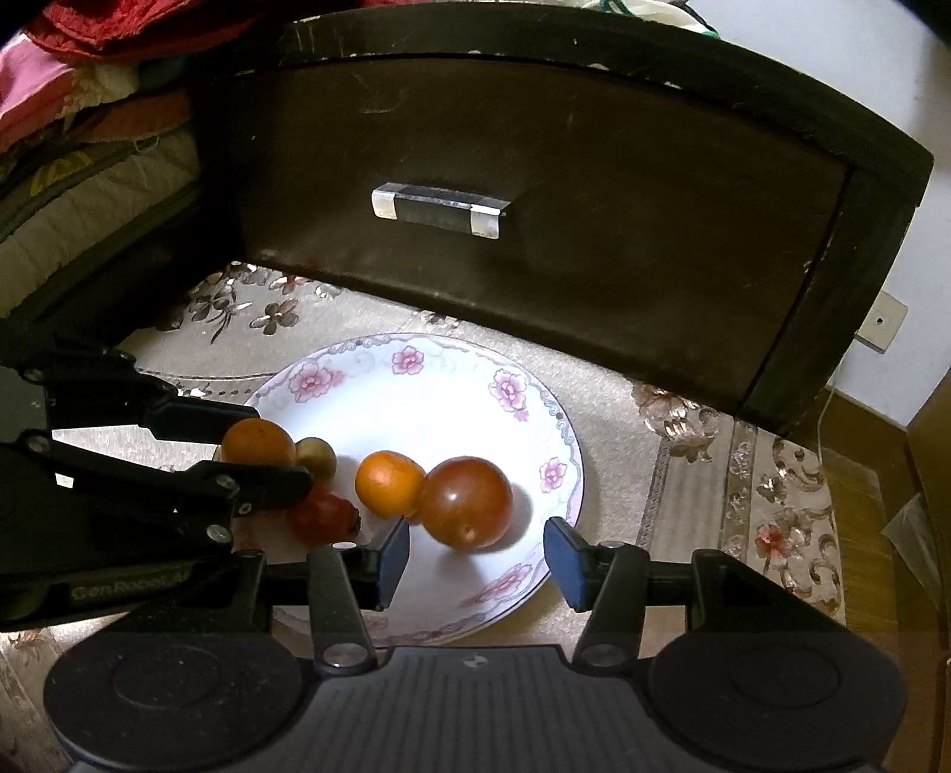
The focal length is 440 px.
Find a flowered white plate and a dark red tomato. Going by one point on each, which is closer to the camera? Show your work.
Flowered white plate: pixel (431, 398), depth: about 25.3 cm
Dark red tomato: pixel (463, 505), depth: about 17.4 cm
Compare the depths: 17.4 < 25.3
Answer: dark red tomato
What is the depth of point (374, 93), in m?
0.215
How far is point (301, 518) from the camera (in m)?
0.179
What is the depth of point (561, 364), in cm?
28.0
